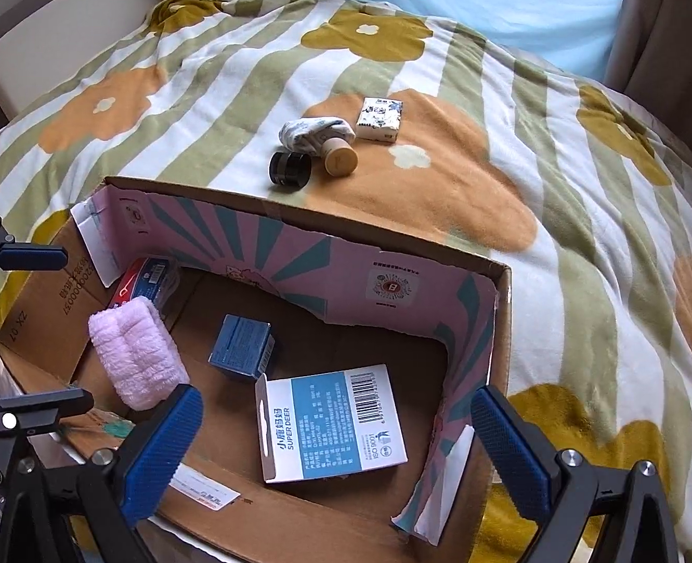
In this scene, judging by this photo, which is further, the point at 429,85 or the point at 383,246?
the point at 429,85

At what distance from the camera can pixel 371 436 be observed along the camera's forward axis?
17.8 centimetres

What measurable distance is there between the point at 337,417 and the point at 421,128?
0.324 m

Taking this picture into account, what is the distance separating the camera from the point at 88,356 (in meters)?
0.215

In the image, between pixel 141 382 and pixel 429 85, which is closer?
pixel 141 382

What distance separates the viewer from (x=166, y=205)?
0.665 feet

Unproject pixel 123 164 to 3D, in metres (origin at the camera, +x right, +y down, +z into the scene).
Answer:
(-0.266, -0.145, 0.299)

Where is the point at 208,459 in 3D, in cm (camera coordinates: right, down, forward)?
(-9.7, 12.5, 18.6)

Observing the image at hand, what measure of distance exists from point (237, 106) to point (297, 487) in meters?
0.416

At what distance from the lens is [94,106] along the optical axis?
1.212ft

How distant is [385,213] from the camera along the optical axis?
27.3cm

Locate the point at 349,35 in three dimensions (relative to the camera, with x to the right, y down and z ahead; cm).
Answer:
(1.0, -44.5, 45.3)

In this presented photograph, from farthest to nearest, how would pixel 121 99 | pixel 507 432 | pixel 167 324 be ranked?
1. pixel 121 99
2. pixel 167 324
3. pixel 507 432

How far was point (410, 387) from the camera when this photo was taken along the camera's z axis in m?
0.221

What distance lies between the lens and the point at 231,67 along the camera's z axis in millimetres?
379

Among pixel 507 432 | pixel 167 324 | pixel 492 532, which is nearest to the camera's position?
pixel 507 432

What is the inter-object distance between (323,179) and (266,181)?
5.7 cm

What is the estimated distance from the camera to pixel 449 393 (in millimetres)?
193

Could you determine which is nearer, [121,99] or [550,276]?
[550,276]

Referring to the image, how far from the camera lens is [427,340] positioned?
0.776 ft

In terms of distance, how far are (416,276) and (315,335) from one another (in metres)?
0.094

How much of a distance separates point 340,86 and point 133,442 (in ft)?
1.434

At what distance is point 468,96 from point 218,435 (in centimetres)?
50.8
